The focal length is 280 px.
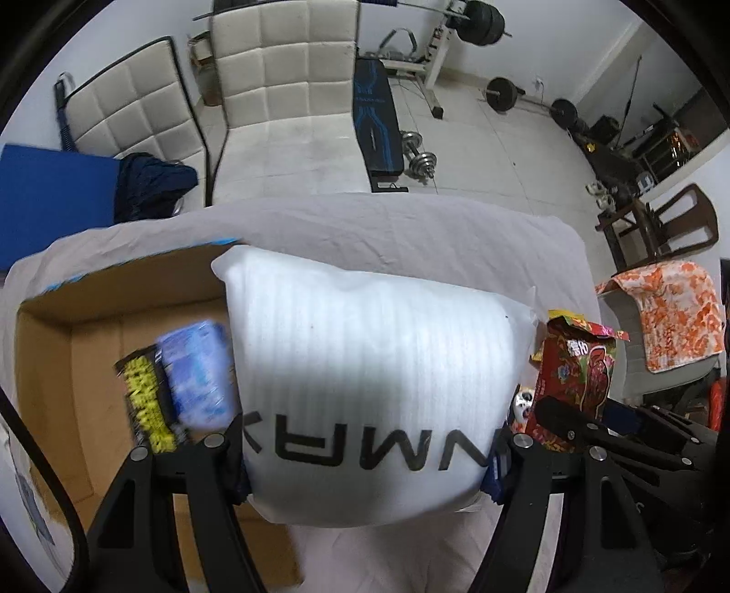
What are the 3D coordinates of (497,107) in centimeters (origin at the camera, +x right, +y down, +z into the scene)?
(95.9, -148.9, 150.3)

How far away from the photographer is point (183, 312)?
24.9 cm

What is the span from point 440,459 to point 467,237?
288 millimetres

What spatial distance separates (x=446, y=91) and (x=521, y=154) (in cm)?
69.5

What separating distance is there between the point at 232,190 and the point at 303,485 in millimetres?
729

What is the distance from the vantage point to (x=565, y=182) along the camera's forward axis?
4.778 ft

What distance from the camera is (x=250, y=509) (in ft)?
0.701

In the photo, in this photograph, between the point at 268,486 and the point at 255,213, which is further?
the point at 255,213

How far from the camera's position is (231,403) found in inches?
8.23

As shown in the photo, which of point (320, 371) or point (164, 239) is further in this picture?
point (164, 239)

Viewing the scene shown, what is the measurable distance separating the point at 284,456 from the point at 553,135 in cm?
267.4

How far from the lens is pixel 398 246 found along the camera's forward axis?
11.51 inches

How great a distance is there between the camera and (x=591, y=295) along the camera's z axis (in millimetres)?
337

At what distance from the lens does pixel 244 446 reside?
0.072 m

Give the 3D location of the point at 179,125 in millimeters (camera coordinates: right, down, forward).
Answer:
(-529, -520, 527)

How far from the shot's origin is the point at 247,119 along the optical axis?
0.658 meters

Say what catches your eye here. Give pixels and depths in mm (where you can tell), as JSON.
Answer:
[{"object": "open cardboard box", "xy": [59, 365]}, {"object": "blue pack", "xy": [196, 370], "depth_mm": 204}, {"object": "white foam pouch", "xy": [374, 365], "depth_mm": 72}, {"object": "black-and-yellow pack", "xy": [146, 402], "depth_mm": 208}]

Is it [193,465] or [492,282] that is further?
[492,282]
